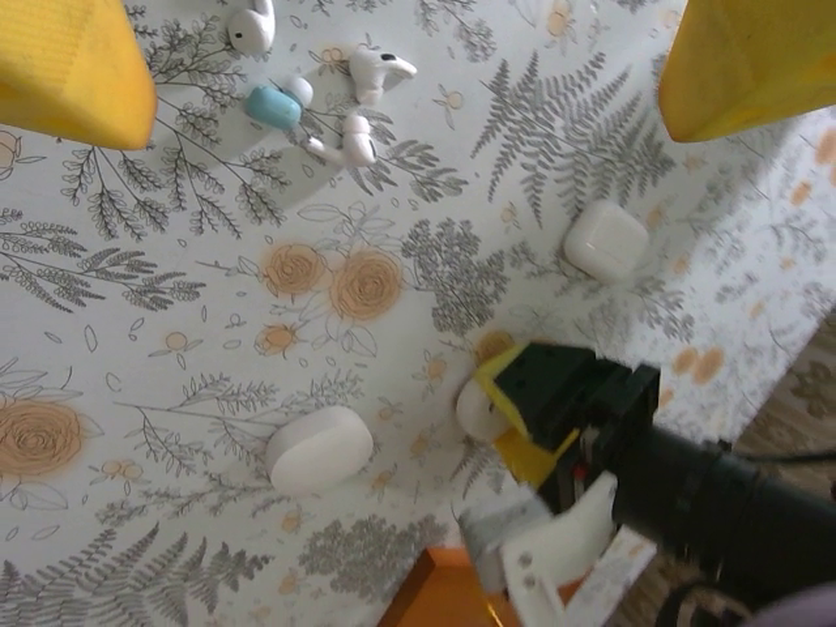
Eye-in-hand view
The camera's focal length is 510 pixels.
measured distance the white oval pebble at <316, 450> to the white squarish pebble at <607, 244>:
21 centimetres
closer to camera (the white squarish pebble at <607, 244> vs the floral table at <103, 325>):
the floral table
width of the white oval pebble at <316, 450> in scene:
6 centimetres
